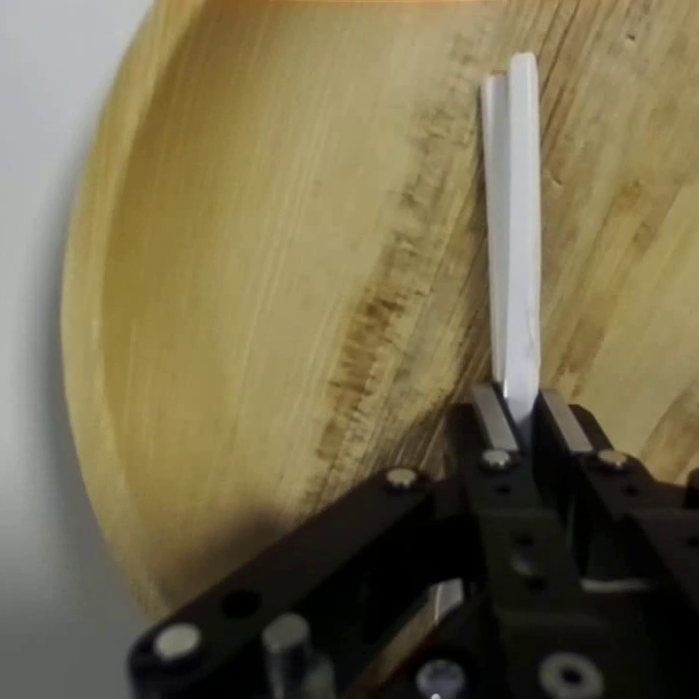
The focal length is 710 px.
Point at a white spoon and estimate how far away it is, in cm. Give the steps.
Location: (520, 232)
Edge pixels: (508, 60), (519, 426)
Apparent span = √((519 − 508)² + (426 − 60)²) = 366 px
Physical span ≈ 8.3 cm
Depth = focal length × physical span / apparent span = 710 × 8.3 / 366 = 16.1 cm
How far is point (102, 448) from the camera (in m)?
0.16
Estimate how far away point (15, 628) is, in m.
0.21
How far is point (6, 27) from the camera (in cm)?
16.6
